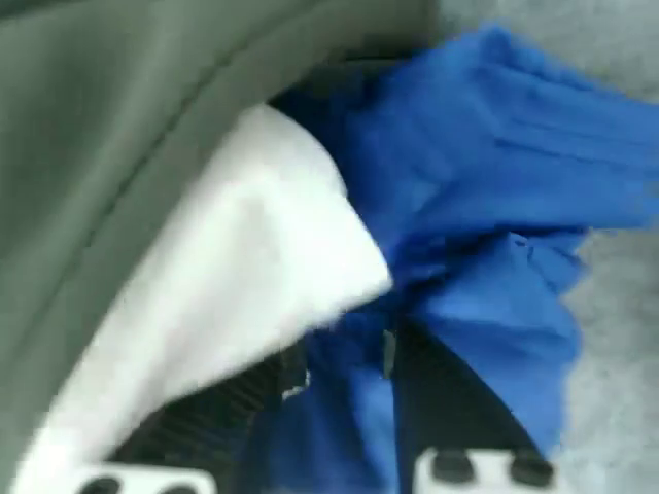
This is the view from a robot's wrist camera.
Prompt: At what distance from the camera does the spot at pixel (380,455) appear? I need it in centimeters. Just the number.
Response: 12.2

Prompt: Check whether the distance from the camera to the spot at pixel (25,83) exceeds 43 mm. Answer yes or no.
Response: yes

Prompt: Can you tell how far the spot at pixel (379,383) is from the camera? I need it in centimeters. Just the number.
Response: 12.5

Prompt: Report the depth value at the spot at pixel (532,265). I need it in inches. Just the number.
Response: 4.8

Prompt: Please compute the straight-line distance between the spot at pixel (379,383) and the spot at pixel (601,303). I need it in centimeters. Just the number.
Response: 8.5

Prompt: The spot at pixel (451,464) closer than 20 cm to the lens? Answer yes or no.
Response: yes

